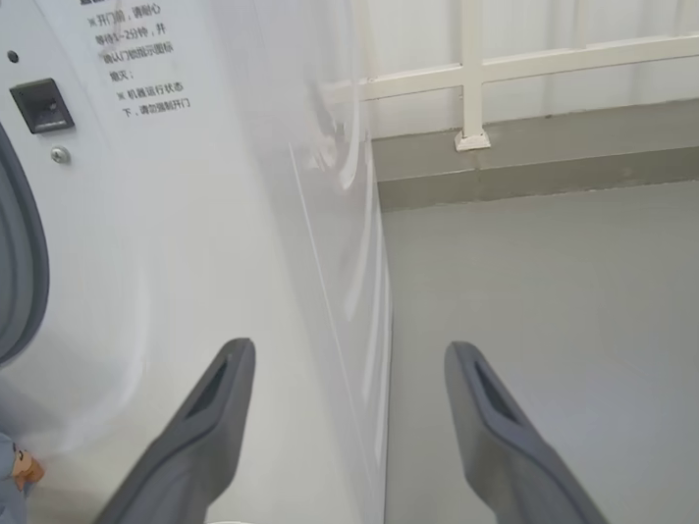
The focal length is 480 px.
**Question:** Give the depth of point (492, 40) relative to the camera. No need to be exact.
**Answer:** About 36 in.

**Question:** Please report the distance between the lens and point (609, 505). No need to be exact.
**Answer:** About 18 in.

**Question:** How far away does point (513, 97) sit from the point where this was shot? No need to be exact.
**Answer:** About 41 in.

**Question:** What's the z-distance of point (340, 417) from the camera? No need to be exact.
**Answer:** About 12 in.

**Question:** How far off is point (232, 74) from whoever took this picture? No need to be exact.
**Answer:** About 7 in.

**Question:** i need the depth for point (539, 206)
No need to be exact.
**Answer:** About 37 in.

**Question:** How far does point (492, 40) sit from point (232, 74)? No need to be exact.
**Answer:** About 34 in.

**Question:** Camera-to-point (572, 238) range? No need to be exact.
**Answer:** About 32 in.

